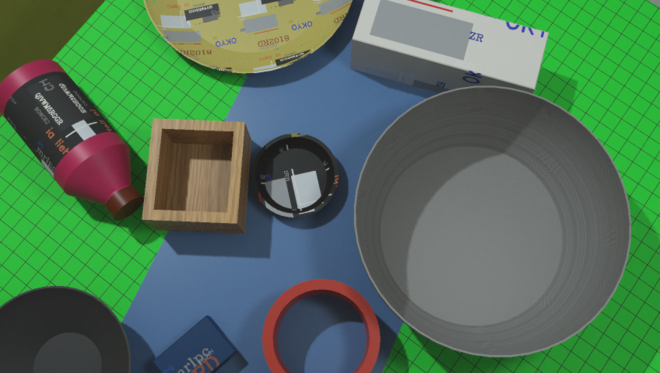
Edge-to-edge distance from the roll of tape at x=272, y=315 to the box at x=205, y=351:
25 millimetres
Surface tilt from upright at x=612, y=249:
8 degrees
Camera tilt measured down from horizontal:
77 degrees
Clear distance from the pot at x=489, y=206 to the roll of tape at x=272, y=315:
11 millimetres
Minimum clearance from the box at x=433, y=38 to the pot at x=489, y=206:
16 millimetres
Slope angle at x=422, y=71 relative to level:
90 degrees
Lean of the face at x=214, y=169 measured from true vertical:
90 degrees
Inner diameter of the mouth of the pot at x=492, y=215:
207 millimetres
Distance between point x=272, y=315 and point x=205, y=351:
69 millimetres
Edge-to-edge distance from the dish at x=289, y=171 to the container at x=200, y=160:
4 millimetres
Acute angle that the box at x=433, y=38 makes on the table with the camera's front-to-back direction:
73 degrees
